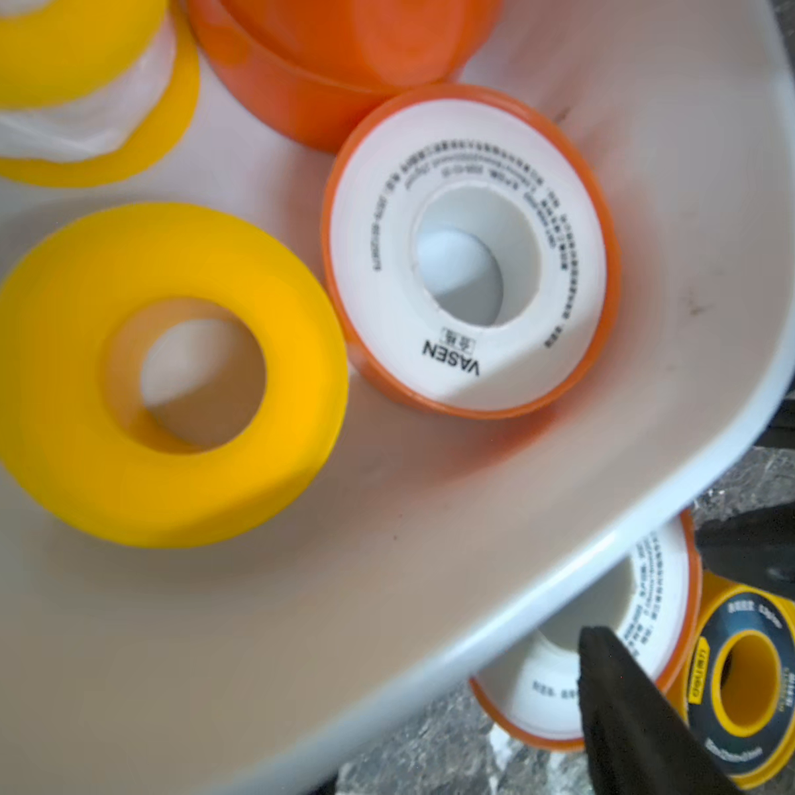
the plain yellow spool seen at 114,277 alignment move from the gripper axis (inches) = 2.4 left; 2.8 up
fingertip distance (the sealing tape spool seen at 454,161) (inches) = 4.0
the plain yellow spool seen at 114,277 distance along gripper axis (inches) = 0.6
